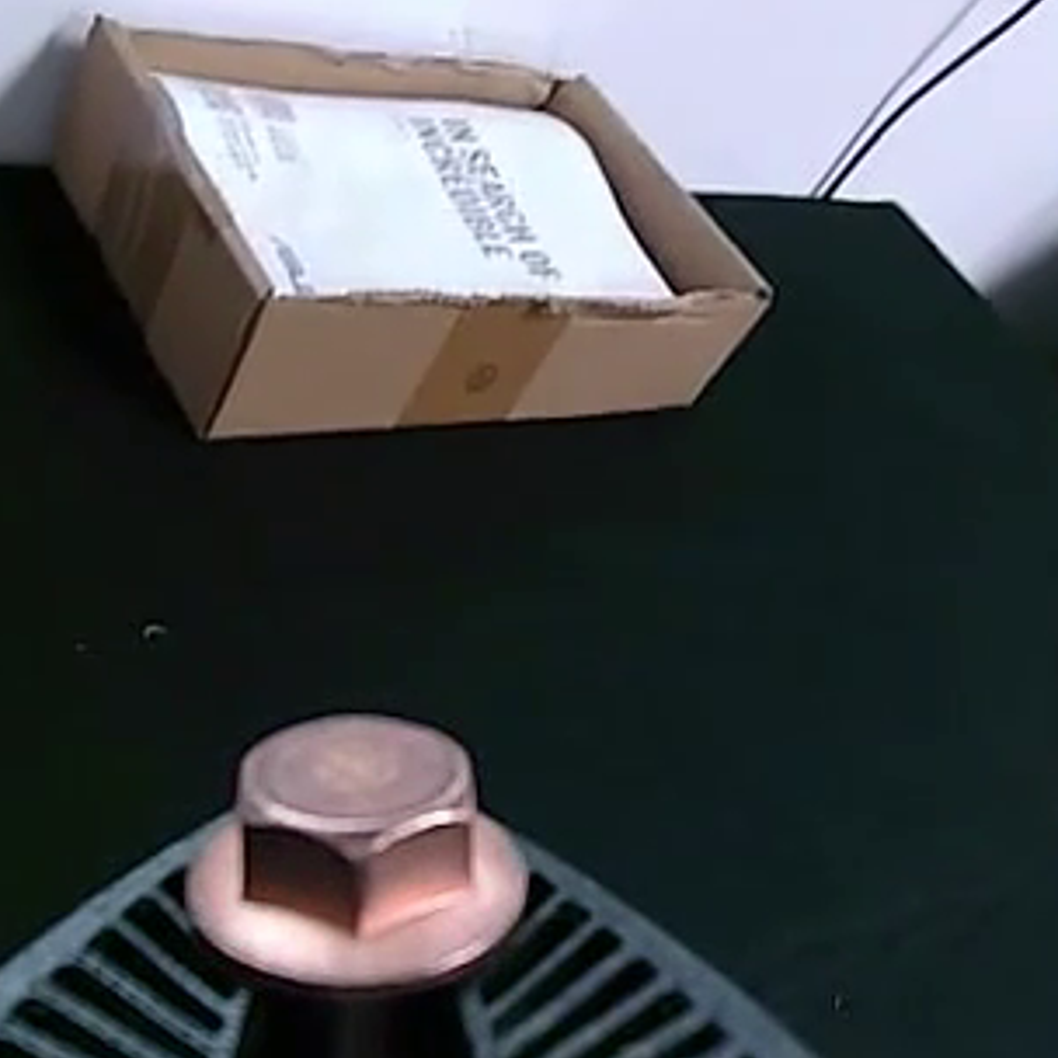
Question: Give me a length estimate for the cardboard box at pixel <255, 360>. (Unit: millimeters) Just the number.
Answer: 210

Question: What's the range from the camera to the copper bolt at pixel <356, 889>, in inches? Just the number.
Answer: 4.0

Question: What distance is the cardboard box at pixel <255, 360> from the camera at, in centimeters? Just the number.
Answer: 40.0

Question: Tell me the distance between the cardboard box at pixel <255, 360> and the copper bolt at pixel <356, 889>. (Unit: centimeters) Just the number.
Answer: 31.4

